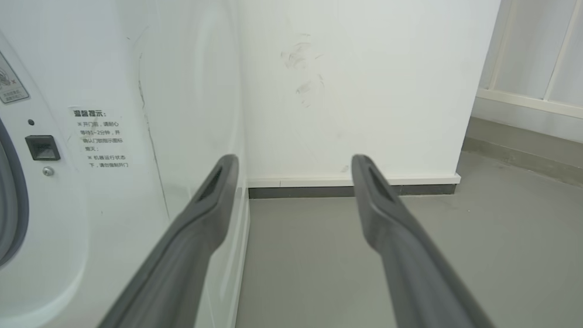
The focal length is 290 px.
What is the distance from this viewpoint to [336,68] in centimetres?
80.2

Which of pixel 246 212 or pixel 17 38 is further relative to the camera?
pixel 246 212

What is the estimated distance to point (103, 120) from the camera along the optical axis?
0.203 metres

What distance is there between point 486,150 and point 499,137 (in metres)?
0.100

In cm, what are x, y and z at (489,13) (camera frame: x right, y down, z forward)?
(53.5, -40.7, 73.9)

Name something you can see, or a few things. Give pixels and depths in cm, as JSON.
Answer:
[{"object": "white wall", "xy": [357, 56], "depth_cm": 78.9}]

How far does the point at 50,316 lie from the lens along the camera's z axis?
1.036 ft

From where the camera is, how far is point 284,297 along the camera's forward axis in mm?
662

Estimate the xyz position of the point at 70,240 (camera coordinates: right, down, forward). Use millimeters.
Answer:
(-221, 77, 284)

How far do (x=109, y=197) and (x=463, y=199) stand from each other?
3.457 ft

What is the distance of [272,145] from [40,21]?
0.747m

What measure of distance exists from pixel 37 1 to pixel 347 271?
73.1 centimetres

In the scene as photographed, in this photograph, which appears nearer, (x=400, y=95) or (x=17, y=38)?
(x=17, y=38)

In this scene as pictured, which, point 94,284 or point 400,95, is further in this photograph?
point 400,95

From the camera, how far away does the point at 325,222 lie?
87.9cm

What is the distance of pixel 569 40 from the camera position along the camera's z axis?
43.50 inches

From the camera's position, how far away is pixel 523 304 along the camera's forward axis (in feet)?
2.084

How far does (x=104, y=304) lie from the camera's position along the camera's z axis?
0.987ft
